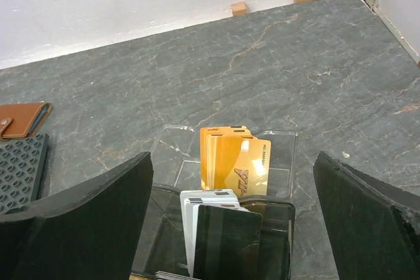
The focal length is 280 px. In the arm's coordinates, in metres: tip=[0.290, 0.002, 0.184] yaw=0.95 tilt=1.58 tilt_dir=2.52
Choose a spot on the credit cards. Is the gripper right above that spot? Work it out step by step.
Credit cards: at (220, 231)
Where the gripper would land: (261, 240)
Gap right in the image: about -0.037 m
Gap up in the image: about 0.007 m
Image right, in the arm's axes = (cos(yaw), sin(yaw)) = (cos(0.95), sin(0.95)) = (0.582, 0.813)
Image up, in the arm's axes = (-sin(yaw), cos(yaw)) = (-0.813, 0.582)
Move = gap right * image right + gap up * image up = -0.037 * (0.582, 0.813) + 0.007 * (-0.813, 0.582) = (-0.027, -0.026) m
Goal = tip + move = (0.290, 0.002) + (-0.027, -0.026) = (0.263, -0.024) m
Length of the move = sqrt((-0.027)^2 + (-0.026)^2) = 0.037 m
Lined up (within 0.02 m)? 0.037 >= 0.02, so no
